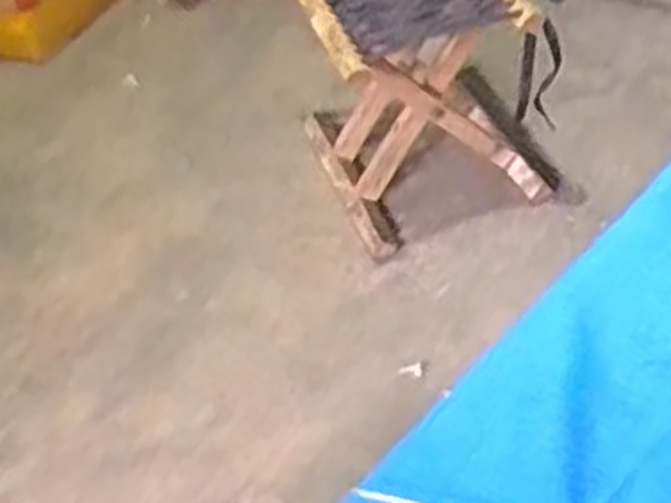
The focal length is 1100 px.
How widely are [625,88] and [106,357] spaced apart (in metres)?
0.864

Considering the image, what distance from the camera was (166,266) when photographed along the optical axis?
1547 mm

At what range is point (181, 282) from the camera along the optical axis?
5.000ft

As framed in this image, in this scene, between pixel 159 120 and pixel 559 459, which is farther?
pixel 159 120

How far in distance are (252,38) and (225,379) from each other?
75.3 cm

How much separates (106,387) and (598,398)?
0.980 m

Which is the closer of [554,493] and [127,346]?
[554,493]

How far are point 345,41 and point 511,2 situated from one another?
0.212 meters

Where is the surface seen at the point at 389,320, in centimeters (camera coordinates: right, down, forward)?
(6.9, 8.7, 139.5)

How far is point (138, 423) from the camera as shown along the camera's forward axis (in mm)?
1359

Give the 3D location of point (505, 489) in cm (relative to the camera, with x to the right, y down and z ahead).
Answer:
(7.1, 9.9, 45.6)

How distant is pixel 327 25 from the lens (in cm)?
137.1

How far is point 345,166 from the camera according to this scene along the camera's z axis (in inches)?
62.73

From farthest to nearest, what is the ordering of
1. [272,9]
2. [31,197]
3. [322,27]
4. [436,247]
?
[272,9] → [31,197] → [436,247] → [322,27]

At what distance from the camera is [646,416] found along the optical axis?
47.1cm

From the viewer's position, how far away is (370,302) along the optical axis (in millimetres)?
1428

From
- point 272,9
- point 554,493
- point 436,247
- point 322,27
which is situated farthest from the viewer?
point 272,9

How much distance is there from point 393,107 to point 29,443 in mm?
652

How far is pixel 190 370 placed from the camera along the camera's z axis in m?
1.413

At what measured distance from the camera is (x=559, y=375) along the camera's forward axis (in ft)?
1.612

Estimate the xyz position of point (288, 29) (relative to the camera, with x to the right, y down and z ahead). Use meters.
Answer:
(-0.081, -0.385, 1.915)

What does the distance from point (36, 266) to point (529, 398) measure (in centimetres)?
119.3

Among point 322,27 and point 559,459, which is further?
point 322,27
